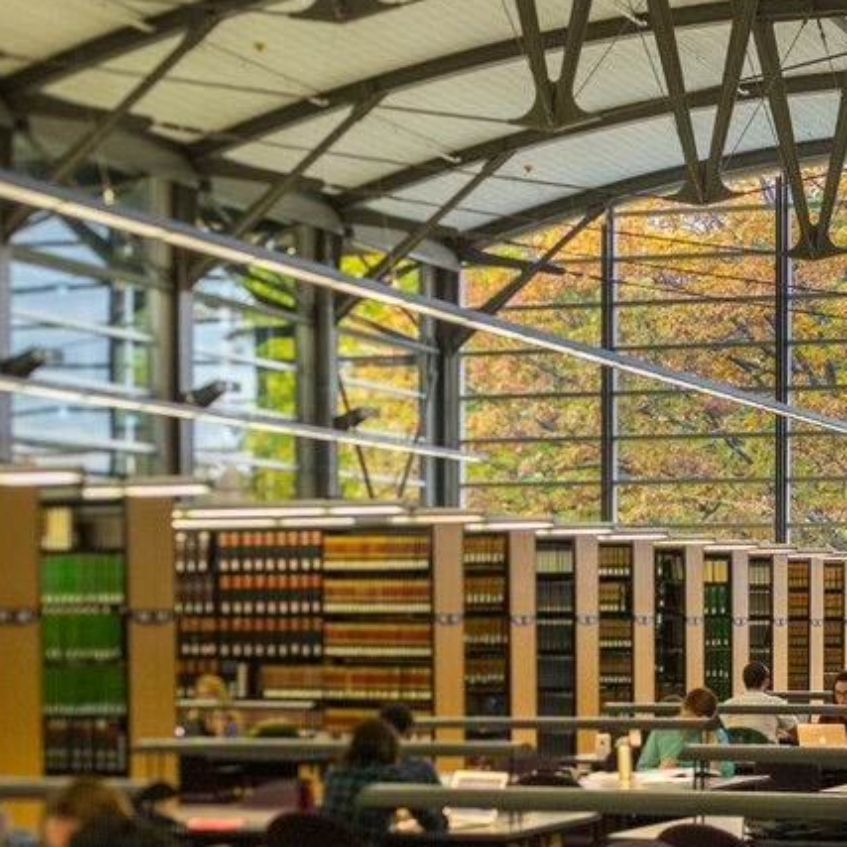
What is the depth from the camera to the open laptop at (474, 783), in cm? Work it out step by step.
Opposite edges: (445, 784), (508, 784)
Real size across the view ≈ 28.6 cm
Size in the image = 508 - 445 = 63 px
Focal length ≈ 1970 px
Distance from the camera = focal length * real size / size in the image = 1970 * 28.6 / 63 = 894.3 cm
